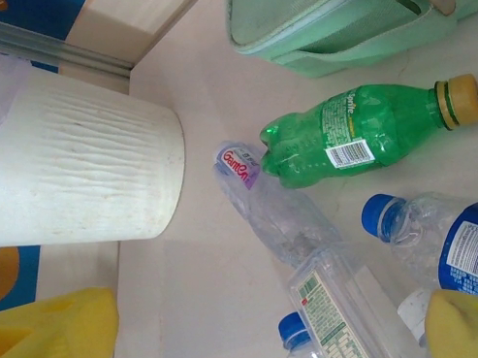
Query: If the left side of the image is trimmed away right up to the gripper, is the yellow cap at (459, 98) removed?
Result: no
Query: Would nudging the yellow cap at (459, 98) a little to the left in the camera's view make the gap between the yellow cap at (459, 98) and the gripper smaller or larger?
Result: smaller
